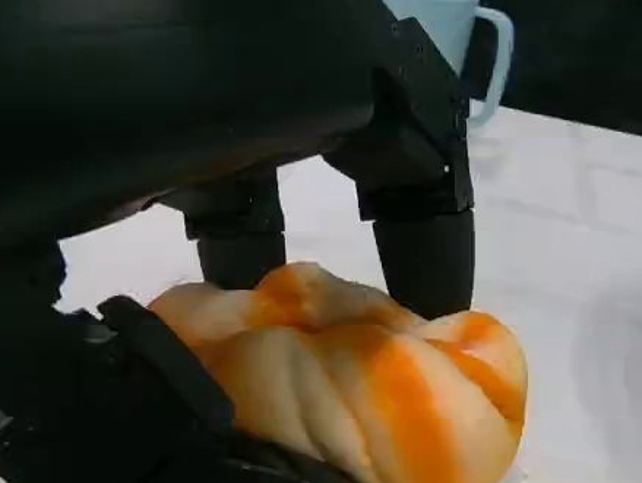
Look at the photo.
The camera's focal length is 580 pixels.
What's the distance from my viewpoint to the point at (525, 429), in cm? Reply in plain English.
Seen from the camera, the point at (525, 429) lies at a depth of 19.2 centimeters.

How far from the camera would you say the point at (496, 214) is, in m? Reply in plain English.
The camera is separated from the point at (496, 214) by 0.328 meters.

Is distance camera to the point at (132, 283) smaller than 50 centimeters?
yes

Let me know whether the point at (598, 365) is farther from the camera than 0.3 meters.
no

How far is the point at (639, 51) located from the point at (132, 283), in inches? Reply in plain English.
The 3D distance between the point at (639, 51) and the point at (132, 283) comes to 22.9 inches.

